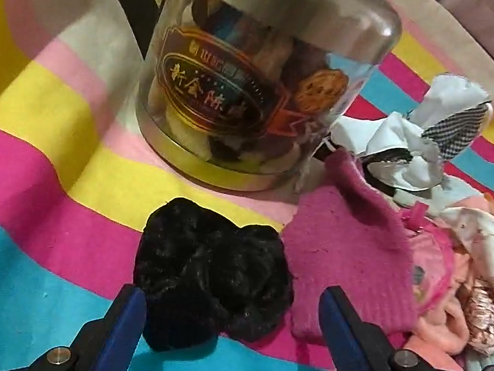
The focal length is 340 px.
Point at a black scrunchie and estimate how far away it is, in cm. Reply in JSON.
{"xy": [207, 276], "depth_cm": 13.8}
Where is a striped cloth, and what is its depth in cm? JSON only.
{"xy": [5, 182], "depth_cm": 13.1}
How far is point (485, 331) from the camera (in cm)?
16.4
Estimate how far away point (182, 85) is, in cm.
17.2
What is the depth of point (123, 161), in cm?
20.2
